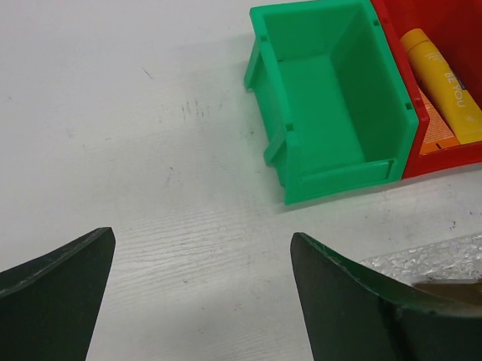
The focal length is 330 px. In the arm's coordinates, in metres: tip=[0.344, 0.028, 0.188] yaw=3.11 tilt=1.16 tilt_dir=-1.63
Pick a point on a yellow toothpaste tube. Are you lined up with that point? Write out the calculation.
Yellow toothpaste tube: pixel (445, 90)
Spot straight below the gripper: (197, 267)
Error right in the picture ≈ 0.252 m
Error up in the picture ≈ 0.181 m
Picture right, in the arm's axes = (cos(yaw), sin(yaw)) = (cos(3.11), sin(3.11)) = (-1.000, 0.032)
Picture up, in the arm's axes = (-sin(yaw), cos(yaw)) = (-0.032, -1.000)
Move = error right · picture right + error up · picture up = 0.252 · (-1.000, 0.032) + 0.181 · (-0.032, -1.000) = (-0.258, -0.173) m
Target = tip + move = (0.344, 0.028) + (-0.258, -0.173) = (0.086, -0.145) m
Length of the move = √((-0.258)² + (-0.173)²) = 0.311 m
Lined up (within 0.02 m)? 0.311 ≥ 0.02, so no
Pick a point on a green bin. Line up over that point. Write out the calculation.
Green bin: pixel (339, 116)
Spot straight below the gripper: (197, 267)
Error right in the picture ≈ 0.154 m
Error up in the picture ≈ 0.166 m
Picture right, in the arm's axes = (cos(yaw), sin(yaw)) = (cos(3.11), sin(3.11)) = (-1.000, 0.032)
Picture up, in the arm's axes = (-sin(yaw), cos(yaw)) = (-0.032, -1.000)
Move = error right · picture right + error up · picture up = 0.154 · (-1.000, 0.032) + 0.166 · (-0.032, -1.000) = (-0.159, -0.161) m
Target = tip + move = (0.344, 0.028) + (-0.159, -0.161) = (0.185, -0.133) m
Length of the move = √((-0.159)² + (-0.161)²) = 0.226 m
Lined up to begin with (within 0.02 m)? 0.226 ≥ 0.02, so no
